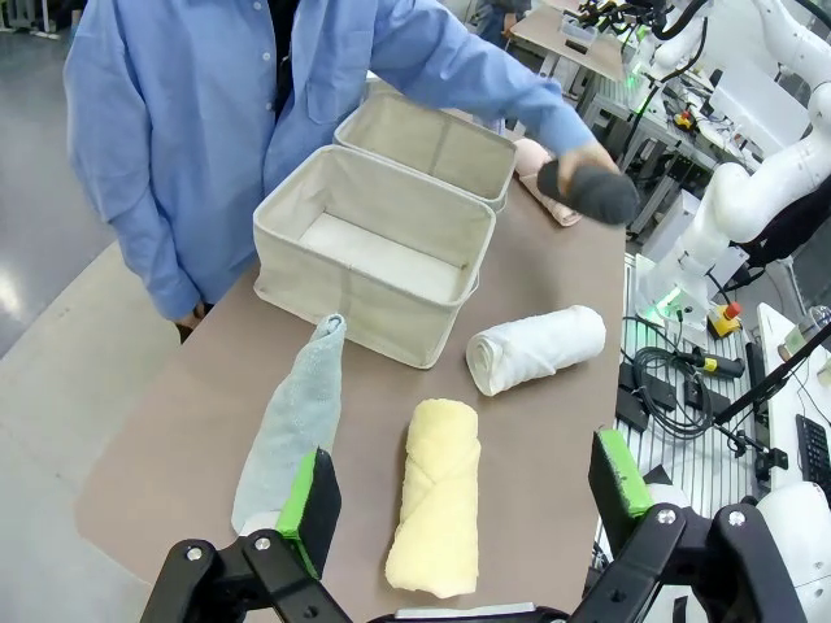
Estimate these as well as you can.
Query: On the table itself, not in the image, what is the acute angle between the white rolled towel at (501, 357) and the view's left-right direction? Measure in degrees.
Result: 22
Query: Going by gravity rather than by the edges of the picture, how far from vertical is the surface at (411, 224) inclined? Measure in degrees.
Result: 0
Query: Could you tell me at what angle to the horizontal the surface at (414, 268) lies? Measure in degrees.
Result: 2
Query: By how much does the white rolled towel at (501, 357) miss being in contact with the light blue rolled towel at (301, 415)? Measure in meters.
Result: 0.215
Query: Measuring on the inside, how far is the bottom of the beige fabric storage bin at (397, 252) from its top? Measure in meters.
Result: 0.131
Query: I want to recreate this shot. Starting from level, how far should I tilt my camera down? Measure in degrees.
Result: 49
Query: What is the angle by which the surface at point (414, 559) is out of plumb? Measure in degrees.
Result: 53
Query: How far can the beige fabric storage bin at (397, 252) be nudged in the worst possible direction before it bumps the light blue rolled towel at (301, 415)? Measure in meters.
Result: 0.127
